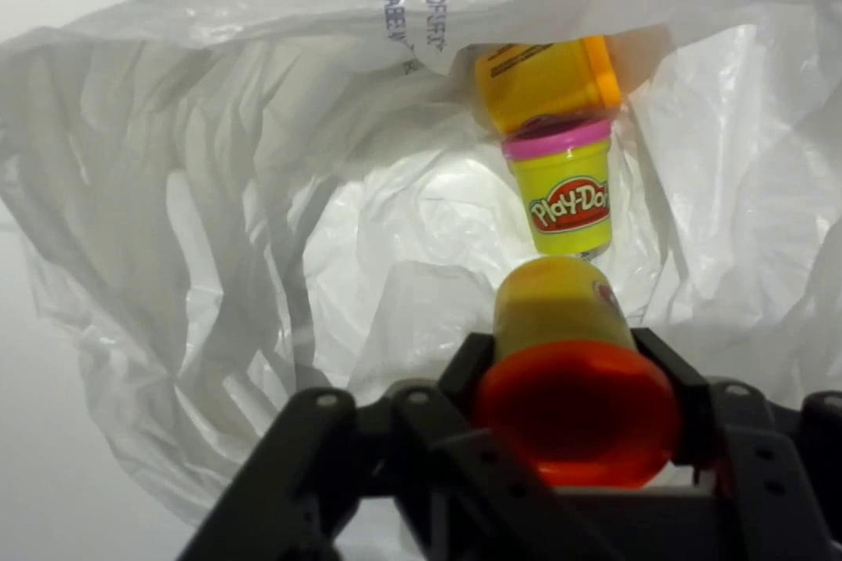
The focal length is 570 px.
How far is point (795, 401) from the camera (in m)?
0.293
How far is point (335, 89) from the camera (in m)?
0.295
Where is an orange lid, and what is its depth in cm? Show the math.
Position in the image: (573, 398)
Edges: (474, 410), (678, 415)
Size in pixels = sqrt((678 - 474)^2 + (415 - 410)^2) = 204 px
True size: about 4.7 cm
Depth = focal length * true size / size in pixels = 570 * 4.7 / 204 = 13.1 cm
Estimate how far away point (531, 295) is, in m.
0.160
